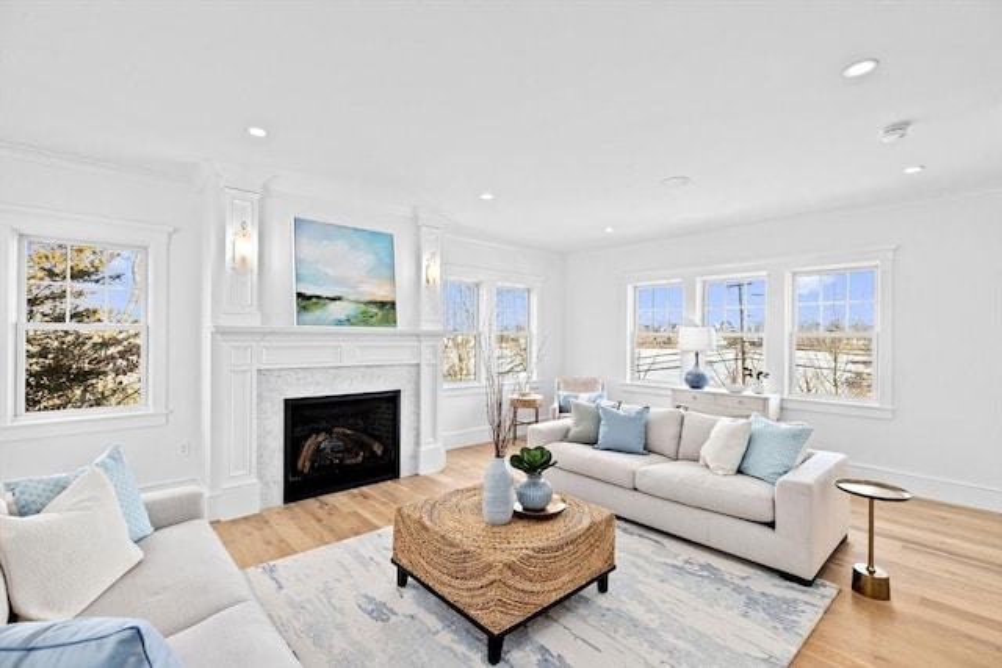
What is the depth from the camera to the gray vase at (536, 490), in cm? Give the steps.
Opposite edges: (534, 473), (534, 512)
Actual size parallel to the image plane ≈ 20.9 cm
Size in the image = 512 − 473 = 39 px
Focal length ≈ 480 px
Distance = focal length × actual size ÷ size in the image = 480 × 20.9 ÷ 39 = 257.2 cm
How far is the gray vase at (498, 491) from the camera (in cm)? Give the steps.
Opposite edges: (498, 457), (498, 525)
Actual size parallel to the image plane ≈ 35.4 cm
Size in the image = 525 − 457 = 68 px
Distance = focal length × actual size ÷ size in the image = 480 × 35.4 ÷ 68 = 249.9 cm
